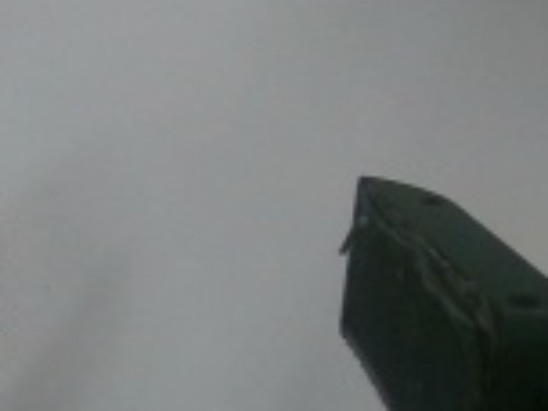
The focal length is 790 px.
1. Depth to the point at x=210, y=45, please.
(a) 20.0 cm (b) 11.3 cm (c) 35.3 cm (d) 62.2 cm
(a) 20.0 cm
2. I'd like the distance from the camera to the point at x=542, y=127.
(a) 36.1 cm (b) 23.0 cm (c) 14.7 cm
(b) 23.0 cm
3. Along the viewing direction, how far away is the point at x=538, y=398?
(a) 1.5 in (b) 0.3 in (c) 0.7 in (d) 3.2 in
(d) 3.2 in
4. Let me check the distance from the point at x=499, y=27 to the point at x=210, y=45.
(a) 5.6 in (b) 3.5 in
(b) 3.5 in
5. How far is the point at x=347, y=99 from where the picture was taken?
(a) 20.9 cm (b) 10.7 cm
(a) 20.9 cm
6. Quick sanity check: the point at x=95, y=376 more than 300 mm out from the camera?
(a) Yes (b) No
(b) No
